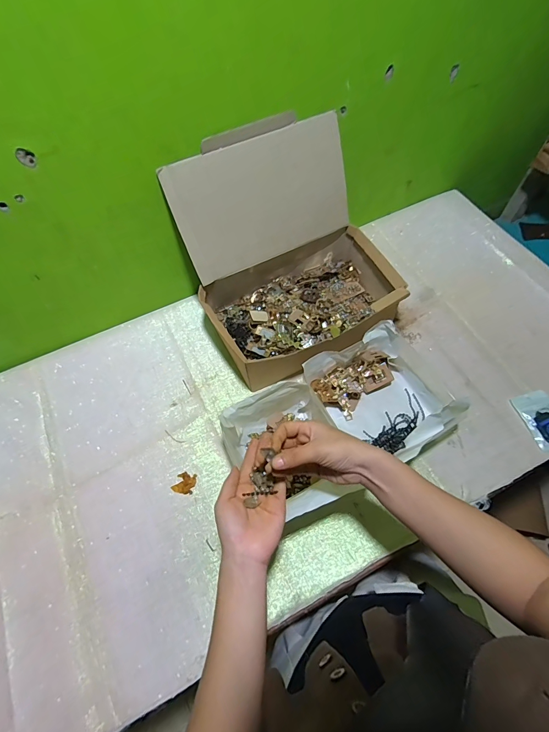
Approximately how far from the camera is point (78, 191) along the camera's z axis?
1.625ft

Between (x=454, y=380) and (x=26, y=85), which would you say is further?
(x=454, y=380)

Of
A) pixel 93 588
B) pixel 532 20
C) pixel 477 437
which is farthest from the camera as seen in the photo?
pixel 532 20

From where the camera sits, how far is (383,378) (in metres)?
0.609

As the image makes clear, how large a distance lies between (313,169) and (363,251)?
17.2 centimetres

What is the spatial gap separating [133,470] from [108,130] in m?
0.504

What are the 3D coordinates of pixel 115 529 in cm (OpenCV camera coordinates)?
(-24.8, 25.5, 54.0)

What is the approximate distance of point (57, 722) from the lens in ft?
1.420

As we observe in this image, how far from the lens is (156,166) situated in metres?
0.521

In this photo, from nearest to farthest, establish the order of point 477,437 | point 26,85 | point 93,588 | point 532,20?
1. point 26,85
2. point 93,588
3. point 477,437
4. point 532,20

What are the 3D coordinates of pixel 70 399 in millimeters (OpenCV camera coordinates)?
(-382, 63, 649)

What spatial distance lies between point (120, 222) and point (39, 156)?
13.2 centimetres

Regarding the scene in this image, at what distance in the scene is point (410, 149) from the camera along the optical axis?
0.710 m

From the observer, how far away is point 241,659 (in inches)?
12.52

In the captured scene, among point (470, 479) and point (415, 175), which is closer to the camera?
point (470, 479)

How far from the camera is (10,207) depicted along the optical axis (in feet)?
1.541

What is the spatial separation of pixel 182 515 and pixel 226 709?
27.9cm

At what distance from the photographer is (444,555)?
35.1cm

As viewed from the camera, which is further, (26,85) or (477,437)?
(477,437)

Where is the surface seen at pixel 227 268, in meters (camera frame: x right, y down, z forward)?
(-0.087, -0.180, 0.638)

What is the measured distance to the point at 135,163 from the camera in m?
0.508

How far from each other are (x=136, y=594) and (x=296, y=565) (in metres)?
0.236

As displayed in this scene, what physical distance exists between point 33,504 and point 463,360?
2.570 ft
